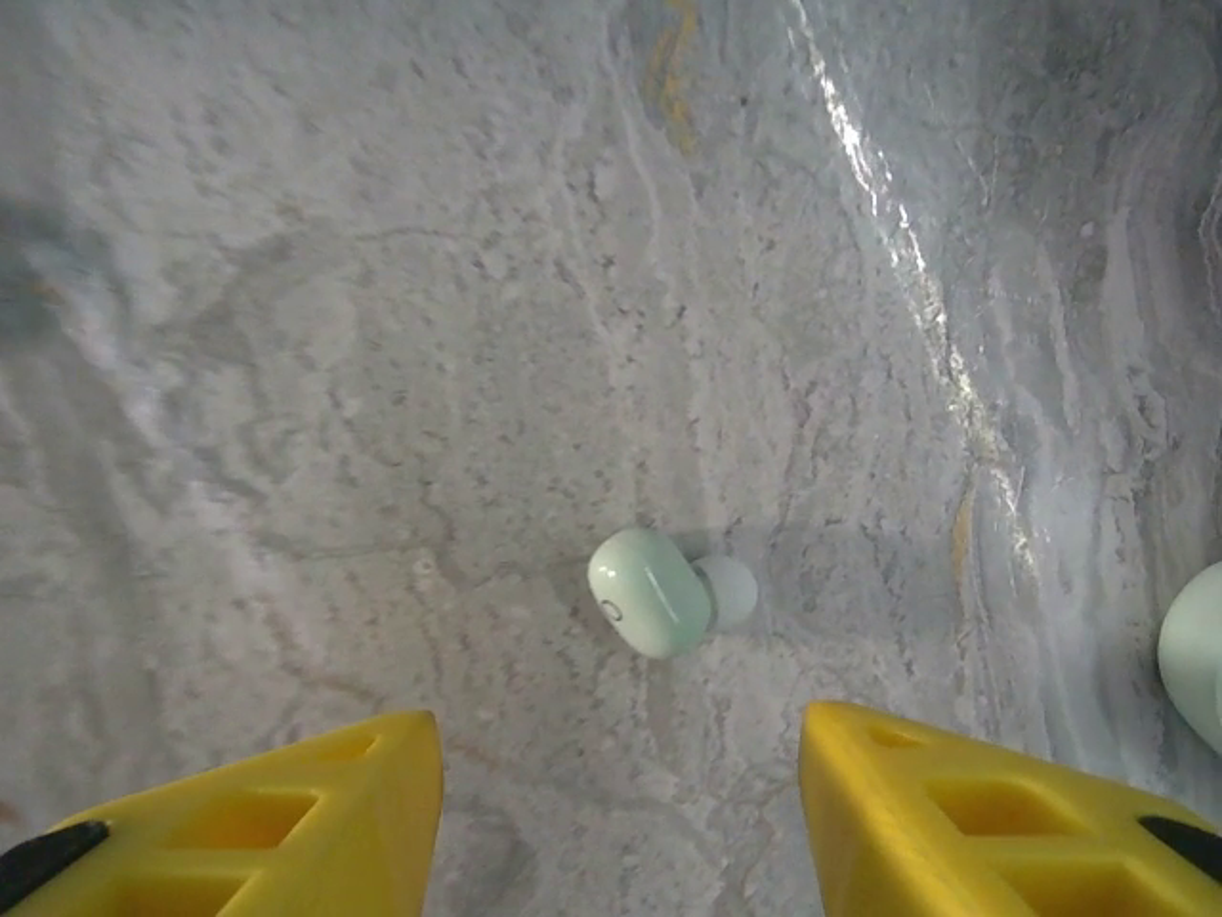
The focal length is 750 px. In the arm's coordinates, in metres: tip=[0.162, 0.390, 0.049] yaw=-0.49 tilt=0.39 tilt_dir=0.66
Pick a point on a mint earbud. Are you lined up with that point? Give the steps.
Mint earbud: pixel (655, 593)
Spot straight below the gripper: (588, 654)
Error right in the image ~ 0.009 m
Error up in the image ~ 0.013 m
Image right, in the arm's axes = (cos(yaw), sin(yaw)) = (cos(-0.49), sin(-0.49)) = (0.882, -0.471)
Image up, in the arm's axes = (-sin(yaw), cos(yaw)) = (0.471, 0.882)
Move = error right * image right + error up * image up = 0.009 * (0.882, -0.471) + 0.013 * (0.471, 0.882) = (0.014, 0.007) m
Target = tip + move = (0.162, 0.390) + (0.014, 0.007) = (0.176, 0.397) m
Length of the move = sqrt(0.014**2 + 0.007**2) = 0.016 m
Lined up (within 0.02 m)? 0.016 < 0.02, so yes
